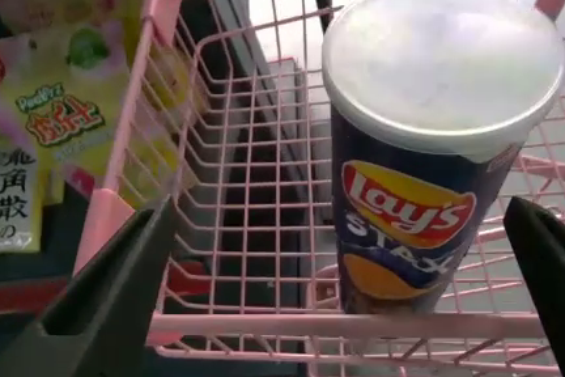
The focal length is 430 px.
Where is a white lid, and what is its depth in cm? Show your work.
Pixel: (445, 56)
Edge pixels: (323, 71), (564, 71)
Apparent size = 564 - 323 = 241 px
Physical size ≈ 6.4 cm
Depth = focal length * physical size / apparent size = 430 * 6.4 / 241 = 11.4 cm
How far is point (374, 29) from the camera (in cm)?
12.9
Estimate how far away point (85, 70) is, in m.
0.364
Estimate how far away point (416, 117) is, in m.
0.114
